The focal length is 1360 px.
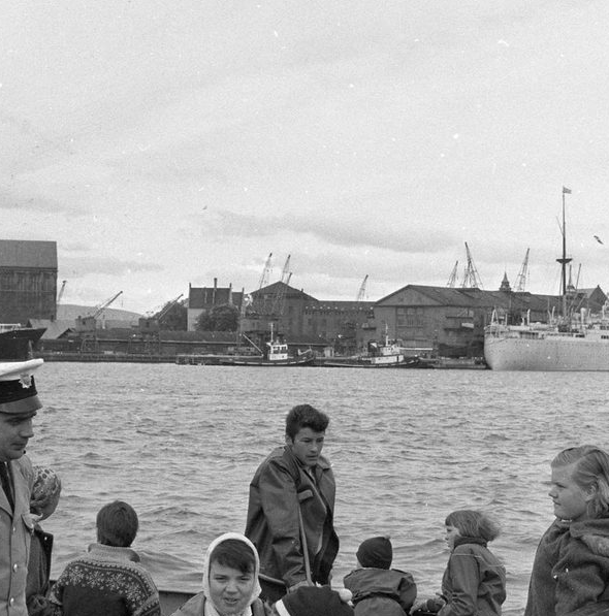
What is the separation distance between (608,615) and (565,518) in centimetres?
47

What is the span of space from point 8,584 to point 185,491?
2929 cm

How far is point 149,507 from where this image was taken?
97.0ft

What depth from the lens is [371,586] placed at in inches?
294

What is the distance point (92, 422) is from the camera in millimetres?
56664

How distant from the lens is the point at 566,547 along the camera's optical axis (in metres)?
4.63

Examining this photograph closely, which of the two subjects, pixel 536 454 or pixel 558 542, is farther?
pixel 536 454

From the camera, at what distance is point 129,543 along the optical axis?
593cm

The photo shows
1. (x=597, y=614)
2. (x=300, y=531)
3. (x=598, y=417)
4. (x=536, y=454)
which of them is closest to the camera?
(x=597, y=614)

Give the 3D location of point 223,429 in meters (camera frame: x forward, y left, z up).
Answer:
(54.12, 3.22, -4.86)

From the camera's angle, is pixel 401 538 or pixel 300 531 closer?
pixel 300 531

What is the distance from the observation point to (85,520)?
91.6 ft

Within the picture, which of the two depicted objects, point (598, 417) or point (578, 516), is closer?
point (578, 516)

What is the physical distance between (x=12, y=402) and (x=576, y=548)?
194cm

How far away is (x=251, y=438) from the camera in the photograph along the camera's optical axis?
49.0m

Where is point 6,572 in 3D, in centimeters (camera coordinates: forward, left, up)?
(423, 93, -82)

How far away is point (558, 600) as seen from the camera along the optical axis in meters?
4.54

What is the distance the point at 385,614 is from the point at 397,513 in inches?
892

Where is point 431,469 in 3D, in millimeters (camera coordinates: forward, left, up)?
(39719, -3749, -4770)

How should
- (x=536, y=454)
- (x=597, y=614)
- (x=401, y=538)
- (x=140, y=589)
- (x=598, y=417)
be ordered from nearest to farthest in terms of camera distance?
(x=597, y=614) < (x=140, y=589) < (x=401, y=538) < (x=536, y=454) < (x=598, y=417)

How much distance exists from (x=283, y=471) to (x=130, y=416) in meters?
54.8

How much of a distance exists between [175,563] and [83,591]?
15845 millimetres

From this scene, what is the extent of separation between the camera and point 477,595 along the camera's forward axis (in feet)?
24.3
